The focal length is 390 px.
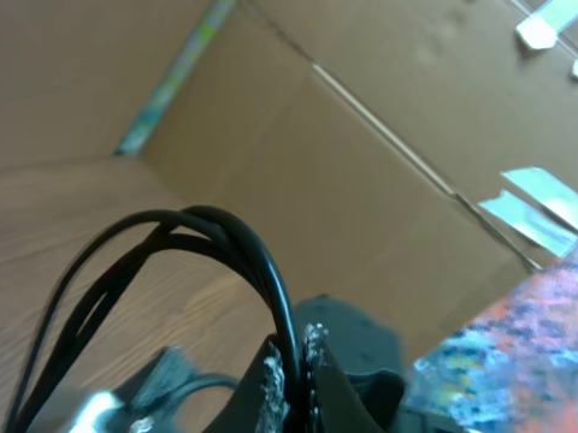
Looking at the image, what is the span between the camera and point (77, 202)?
2.392 ft

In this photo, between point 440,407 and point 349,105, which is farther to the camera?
point 440,407

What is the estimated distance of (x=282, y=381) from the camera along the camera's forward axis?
7.0cm

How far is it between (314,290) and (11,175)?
2.043 ft

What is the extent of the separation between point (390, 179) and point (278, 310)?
0.736 m

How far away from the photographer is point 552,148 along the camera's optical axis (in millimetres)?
681

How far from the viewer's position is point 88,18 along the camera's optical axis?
581 millimetres

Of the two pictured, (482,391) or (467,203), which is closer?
(467,203)

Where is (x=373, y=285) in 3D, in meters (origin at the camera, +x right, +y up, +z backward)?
(0.186, -0.151, -0.848)

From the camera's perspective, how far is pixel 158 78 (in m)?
0.827

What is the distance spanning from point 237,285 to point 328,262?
0.204m

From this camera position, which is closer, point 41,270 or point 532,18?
point 41,270

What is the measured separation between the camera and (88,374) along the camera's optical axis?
51.7cm

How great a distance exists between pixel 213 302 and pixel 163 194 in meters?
0.308

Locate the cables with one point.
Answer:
(218, 229)

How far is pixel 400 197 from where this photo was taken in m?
0.787

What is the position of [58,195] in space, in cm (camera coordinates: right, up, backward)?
(-41.2, 3.8, -71.1)

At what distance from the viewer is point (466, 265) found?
0.776 meters
